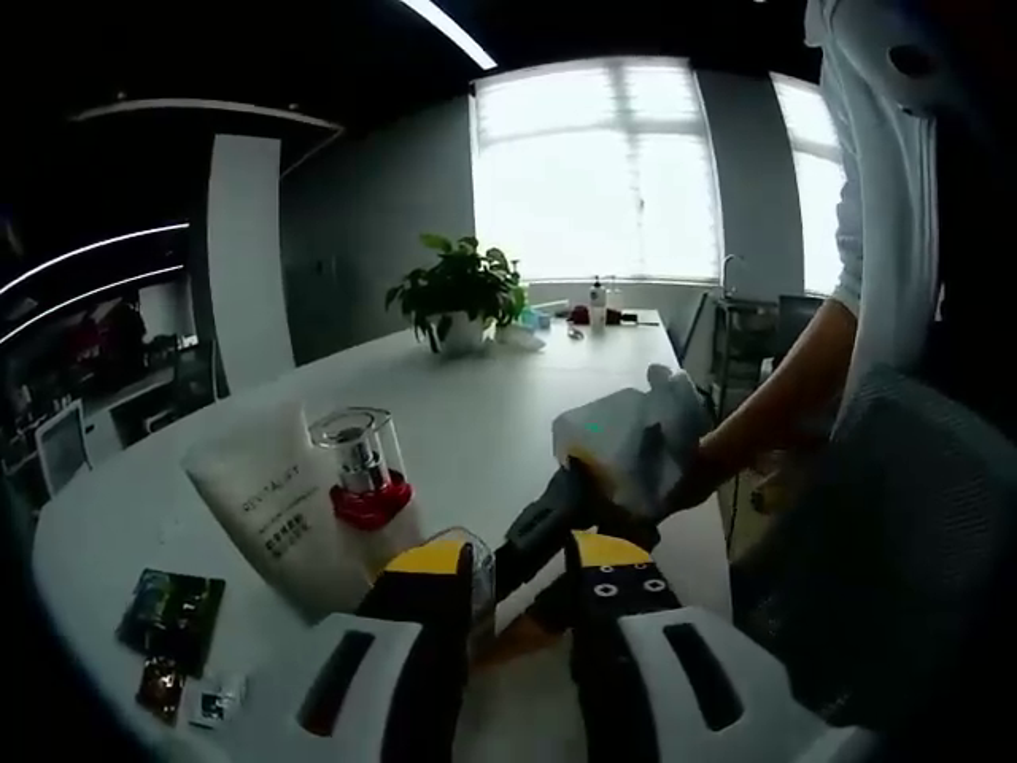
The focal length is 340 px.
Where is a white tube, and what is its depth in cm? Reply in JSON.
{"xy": [256, 476], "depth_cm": 9.5}
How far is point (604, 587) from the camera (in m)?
0.08
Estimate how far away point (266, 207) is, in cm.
201.6
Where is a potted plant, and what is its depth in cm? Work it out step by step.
Location: (453, 298)
Opposite edges: (429, 341), (483, 253)
Size in pixels = √((483 - 429)² + (341 - 253)²) = 103 px
Physical size ≈ 29.3 cm
Depth = focal length · physical size / size in pixels = 340 · 29.3 / 103 = 96.7 cm
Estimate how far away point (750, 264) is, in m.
1.74
